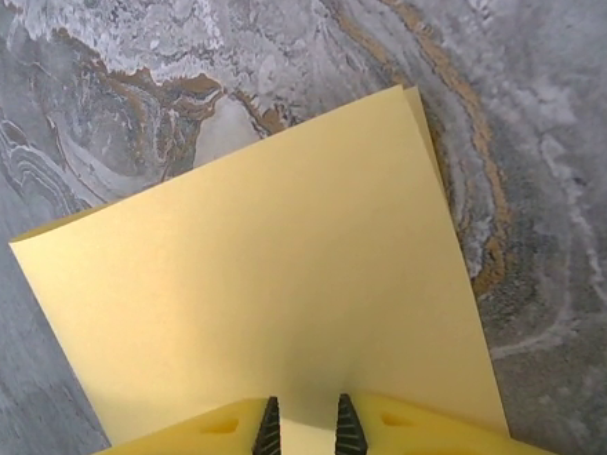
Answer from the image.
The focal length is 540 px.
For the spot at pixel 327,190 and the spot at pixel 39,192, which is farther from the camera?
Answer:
spot at pixel 39,192
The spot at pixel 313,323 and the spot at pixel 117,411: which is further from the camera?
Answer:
spot at pixel 117,411
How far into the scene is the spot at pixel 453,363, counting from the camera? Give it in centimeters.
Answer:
7.9
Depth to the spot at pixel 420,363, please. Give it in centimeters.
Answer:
8.2
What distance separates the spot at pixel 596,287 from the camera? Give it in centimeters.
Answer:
6.5
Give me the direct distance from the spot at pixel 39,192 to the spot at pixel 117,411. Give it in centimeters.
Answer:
7.1
